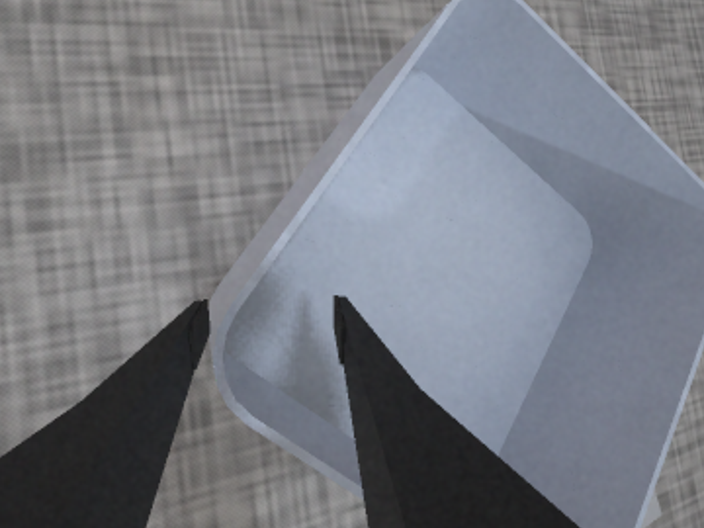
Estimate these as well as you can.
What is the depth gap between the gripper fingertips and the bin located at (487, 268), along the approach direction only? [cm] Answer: 11.9 centimetres
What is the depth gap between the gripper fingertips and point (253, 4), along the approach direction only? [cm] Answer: 14.5 centimetres
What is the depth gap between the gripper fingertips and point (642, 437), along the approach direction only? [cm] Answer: 3.2 centimetres
